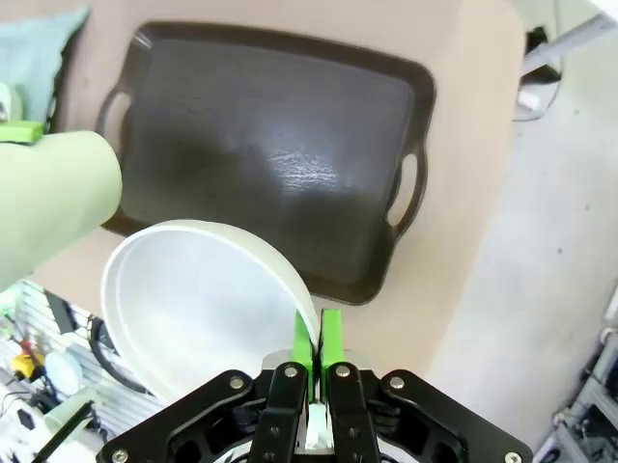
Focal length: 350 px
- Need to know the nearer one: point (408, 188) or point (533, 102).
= point (408, 188)
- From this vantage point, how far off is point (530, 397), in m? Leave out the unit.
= 1.363
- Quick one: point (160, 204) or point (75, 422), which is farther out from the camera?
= point (75, 422)
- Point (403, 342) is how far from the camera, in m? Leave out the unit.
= 0.437
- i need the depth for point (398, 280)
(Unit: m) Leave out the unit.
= 0.421
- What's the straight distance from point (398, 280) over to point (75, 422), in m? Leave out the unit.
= 0.700
